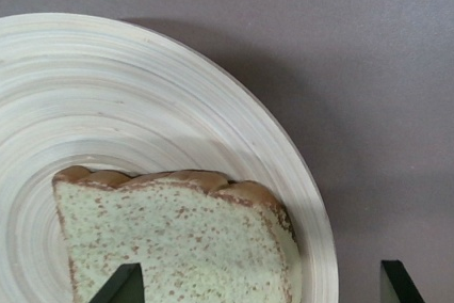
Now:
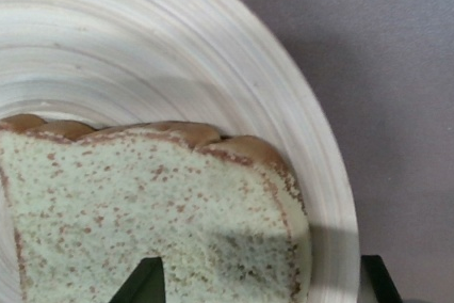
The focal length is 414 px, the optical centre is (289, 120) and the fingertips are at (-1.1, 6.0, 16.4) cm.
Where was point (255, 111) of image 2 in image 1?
[253, 162]
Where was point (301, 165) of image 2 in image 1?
[290, 204]
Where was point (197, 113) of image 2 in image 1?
[209, 163]
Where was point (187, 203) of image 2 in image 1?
[203, 235]
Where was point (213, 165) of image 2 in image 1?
[223, 206]
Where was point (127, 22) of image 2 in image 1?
[154, 97]
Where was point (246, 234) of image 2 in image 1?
[249, 258]
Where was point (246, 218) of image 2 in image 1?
[249, 246]
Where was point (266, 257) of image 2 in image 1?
[265, 276]
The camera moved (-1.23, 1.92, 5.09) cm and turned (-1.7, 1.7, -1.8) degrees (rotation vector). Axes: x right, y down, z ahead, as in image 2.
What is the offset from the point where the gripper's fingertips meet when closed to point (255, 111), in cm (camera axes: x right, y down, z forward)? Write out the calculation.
In image 1: (253, 162)
Lens distortion: small
Without the rotation = (253, 162) rotated by (1.7, -1.7, 1.8) degrees = (240, 148)
Parallax in y = 148 - 111 = 37 px
Pixels from centre = 148 - 120 = 28 px
Depth = (focal length * move down - pixels from centre * move ahead) / parallax = (414 * 1.92 - 28 * 5.09) / 37 = (794.88 - 142.52) / 37 = 652.36 / 37 = 17.6 cm
Right of the camera = (x - centre x) * depth / focal length = (255 - 289) * 17.6 / 414 = -1.4 cm
Down from the camera = (y - centre y) * depth / focal length = (111 - 120) * 17.6 / 414 = -0.4 cm
Offset = (right, down, depth) - fingertips = (-1.4, -0.4, 17.6) - (-1.1, 6.0, 16.4) = (-0.3, -6.4, 1.2) cm
Between the fingers? no
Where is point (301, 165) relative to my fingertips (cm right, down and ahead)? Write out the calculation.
In image 1: (290, 204)
Lens distortion: small
Without the rotation = (290, 204) rotated by (1.7, -1.7, 1.8) degrees = (275, 191)
Parallax in x = 275 - 301 = -26 px
Pixels from centre = 275 - 289 = -14 px
Depth = (focal length * move right - pixels from centre * move ahead) / parallax = (414 * (-1.23) - (-14) * 5.09) / (-26) = (-509.22 - (-71.26)) / (-26) = -437.96 / (-26) = 16.8 cm
Right of the camera = (x - centre x) * depth / focal length = (301 - 289) * 16.8 / 414 = 0.5 cm
Down from the camera = (y - centre y) * depth / focal length = (165 - 120) * 16.8 / 414 = 1.8 cm
Offset = (right, down, depth) - fingertips = (0.5, 1.8, 16.8) - (-1.1, 6.0, 16.4) = (1.6, -4.2, 0.4) cm
Between the fingers? no
